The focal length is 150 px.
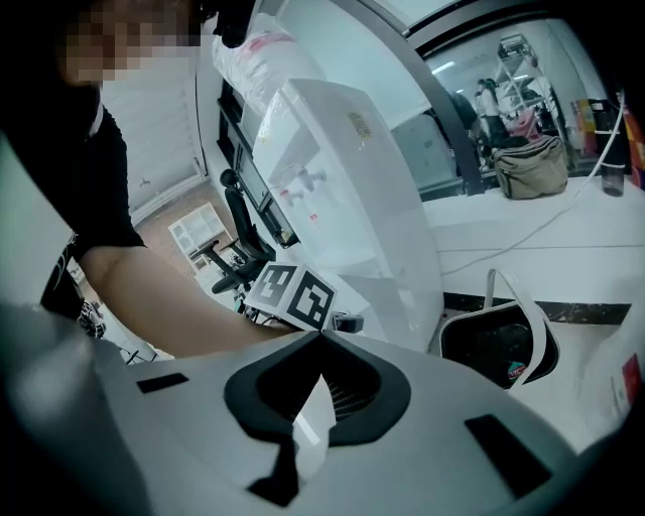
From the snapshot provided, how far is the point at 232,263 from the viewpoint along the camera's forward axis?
1.281 m

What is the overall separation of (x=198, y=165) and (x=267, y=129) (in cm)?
364.9

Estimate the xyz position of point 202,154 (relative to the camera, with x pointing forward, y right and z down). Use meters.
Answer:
(2.115, -2.351, -1.939)

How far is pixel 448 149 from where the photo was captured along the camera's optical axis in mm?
449

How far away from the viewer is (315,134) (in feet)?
0.722

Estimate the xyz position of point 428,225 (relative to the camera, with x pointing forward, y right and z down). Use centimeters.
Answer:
(42.8, 33.3, -9.8)

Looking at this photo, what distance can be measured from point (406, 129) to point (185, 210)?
12.574 ft

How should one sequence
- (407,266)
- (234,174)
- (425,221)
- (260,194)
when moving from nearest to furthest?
(407,266)
(425,221)
(234,174)
(260,194)

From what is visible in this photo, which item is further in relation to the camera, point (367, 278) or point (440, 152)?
point (440, 152)

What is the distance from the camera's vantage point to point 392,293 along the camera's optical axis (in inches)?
13.12

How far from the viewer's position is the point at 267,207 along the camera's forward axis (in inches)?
89.85

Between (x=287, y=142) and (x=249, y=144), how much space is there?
1.817 m

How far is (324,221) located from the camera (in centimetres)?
40.3

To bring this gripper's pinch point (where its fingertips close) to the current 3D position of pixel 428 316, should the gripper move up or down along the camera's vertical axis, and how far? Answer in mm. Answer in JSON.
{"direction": "down", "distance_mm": 150}

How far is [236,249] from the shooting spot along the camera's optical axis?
143.0 centimetres

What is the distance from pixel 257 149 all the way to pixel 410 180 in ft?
1.445

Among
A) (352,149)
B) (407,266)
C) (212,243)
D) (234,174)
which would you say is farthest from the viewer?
(234,174)

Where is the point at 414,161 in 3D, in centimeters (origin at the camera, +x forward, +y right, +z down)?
(60.7, 43.7, -45.8)

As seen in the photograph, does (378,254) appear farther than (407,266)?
No

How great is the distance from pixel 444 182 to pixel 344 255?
2.013 feet

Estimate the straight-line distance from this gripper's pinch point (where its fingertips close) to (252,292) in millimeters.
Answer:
104

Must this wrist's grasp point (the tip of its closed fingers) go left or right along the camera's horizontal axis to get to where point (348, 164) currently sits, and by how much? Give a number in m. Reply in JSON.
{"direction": "right", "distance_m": 0.047}

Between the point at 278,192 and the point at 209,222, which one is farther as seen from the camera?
the point at 209,222

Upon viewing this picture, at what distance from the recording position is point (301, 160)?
31.6 cm

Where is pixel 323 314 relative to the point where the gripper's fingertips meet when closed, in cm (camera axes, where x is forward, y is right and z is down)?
(6.3, 0.5, 1.6)

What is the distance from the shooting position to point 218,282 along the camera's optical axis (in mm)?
1034

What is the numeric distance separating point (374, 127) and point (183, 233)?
3.697 meters
